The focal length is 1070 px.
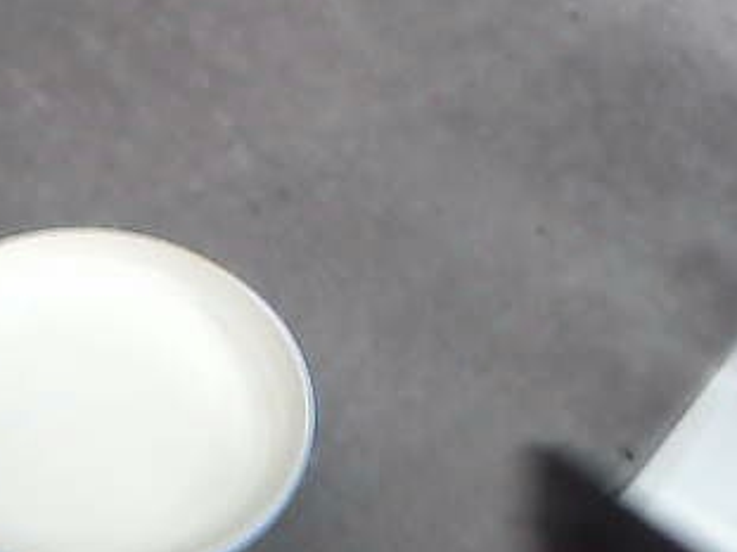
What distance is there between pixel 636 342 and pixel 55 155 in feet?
1.200

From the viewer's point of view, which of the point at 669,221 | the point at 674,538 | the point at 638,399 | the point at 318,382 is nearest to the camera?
the point at 674,538

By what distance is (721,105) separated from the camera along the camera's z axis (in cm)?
84.1

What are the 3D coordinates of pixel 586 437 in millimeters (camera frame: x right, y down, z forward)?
(115, 86, 600)

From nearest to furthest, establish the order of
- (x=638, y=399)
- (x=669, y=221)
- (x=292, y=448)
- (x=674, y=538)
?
1. (x=674, y=538)
2. (x=292, y=448)
3. (x=638, y=399)
4. (x=669, y=221)

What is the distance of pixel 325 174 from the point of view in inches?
27.15

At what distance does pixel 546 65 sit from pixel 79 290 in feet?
1.382

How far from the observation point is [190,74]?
728 millimetres

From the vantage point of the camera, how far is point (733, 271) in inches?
28.30

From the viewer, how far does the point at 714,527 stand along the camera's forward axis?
578 mm

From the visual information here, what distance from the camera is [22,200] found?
615mm

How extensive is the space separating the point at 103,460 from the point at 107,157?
0.219 metres

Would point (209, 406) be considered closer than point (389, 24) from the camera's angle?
Yes

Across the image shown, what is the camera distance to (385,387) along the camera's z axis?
586 millimetres

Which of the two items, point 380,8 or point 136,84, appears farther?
point 380,8

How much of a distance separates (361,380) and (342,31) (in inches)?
12.69

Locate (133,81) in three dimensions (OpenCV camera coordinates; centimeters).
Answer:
(-15.8, -13.1, 70.8)

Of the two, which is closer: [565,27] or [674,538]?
[674,538]

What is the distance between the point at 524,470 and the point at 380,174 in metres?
0.222

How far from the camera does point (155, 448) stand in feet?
1.718

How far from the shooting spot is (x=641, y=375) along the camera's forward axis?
63.9 cm

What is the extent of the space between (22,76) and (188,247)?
18.2 centimetres

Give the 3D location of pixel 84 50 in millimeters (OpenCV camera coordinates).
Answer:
(-195, -155, 720)
